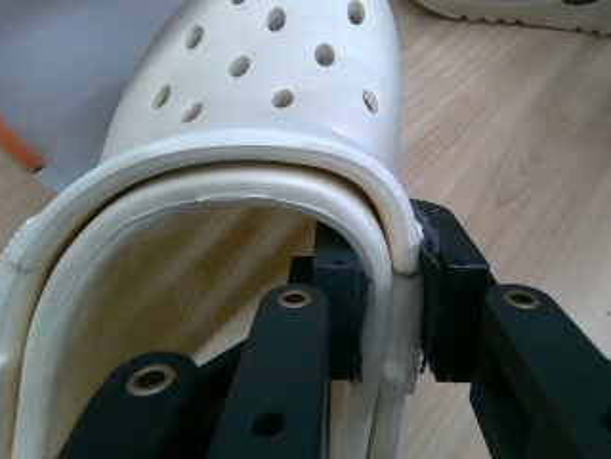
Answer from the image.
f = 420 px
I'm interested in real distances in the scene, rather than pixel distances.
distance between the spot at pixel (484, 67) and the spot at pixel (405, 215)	25 cm
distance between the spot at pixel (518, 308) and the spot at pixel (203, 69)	9 cm
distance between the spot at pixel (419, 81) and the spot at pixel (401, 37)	4 cm
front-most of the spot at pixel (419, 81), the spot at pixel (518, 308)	The spot at pixel (518, 308)
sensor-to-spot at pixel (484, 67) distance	28 cm
